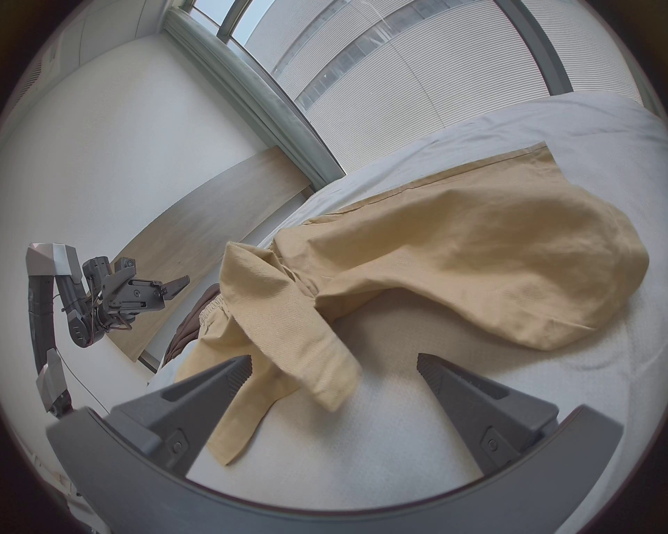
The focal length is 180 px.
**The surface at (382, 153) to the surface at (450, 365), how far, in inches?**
Just about 47.8 inches.

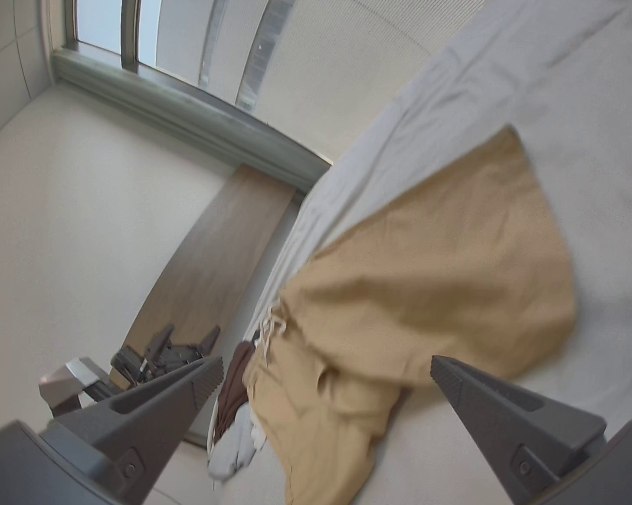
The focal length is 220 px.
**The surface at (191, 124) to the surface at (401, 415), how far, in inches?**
Just about 61.2 inches.

